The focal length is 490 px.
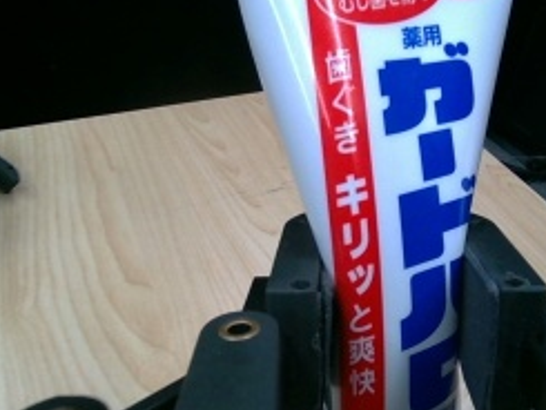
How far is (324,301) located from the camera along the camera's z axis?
7.4 centimetres

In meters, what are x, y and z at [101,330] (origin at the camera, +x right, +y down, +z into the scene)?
(-0.101, 0.076, 0.310)

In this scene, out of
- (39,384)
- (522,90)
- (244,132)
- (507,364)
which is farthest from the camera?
(522,90)

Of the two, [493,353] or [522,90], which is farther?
[522,90]

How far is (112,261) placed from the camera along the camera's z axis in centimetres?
35.1

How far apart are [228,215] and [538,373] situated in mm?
332

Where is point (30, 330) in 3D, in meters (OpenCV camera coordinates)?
(-0.142, 0.075, 0.310)

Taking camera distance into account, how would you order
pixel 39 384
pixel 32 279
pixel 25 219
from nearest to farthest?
pixel 39 384
pixel 32 279
pixel 25 219

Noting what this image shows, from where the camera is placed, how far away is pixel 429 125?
73 mm

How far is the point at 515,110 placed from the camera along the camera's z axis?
149.4cm

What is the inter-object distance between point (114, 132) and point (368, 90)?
0.42 meters

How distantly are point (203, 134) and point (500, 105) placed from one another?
1374 millimetres

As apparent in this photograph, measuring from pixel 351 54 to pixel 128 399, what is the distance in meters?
0.26

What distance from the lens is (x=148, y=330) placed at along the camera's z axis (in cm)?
30.9

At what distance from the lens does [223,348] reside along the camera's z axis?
0.06 metres

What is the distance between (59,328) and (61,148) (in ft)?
0.62

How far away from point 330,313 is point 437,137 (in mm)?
33

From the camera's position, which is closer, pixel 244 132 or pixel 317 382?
pixel 317 382

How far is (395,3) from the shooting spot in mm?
69

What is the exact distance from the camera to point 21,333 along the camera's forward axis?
1.011 feet

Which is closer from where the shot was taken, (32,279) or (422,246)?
(422,246)

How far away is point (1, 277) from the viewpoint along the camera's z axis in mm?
339

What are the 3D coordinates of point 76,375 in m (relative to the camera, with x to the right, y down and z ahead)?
(-0.108, 0.095, 0.288)
